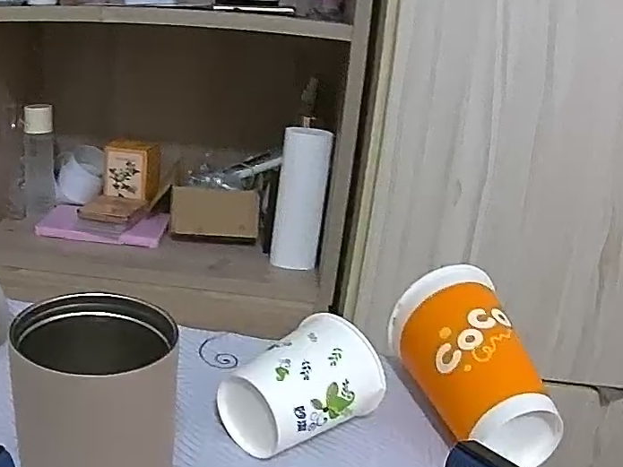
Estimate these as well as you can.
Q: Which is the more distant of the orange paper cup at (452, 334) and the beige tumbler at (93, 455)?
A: The orange paper cup
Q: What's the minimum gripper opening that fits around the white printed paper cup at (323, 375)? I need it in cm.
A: 5.6 cm
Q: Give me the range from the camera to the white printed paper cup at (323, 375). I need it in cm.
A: 37.2 cm
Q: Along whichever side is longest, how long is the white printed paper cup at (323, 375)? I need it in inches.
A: 3.9 in
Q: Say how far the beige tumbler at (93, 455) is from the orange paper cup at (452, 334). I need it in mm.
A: 244 mm
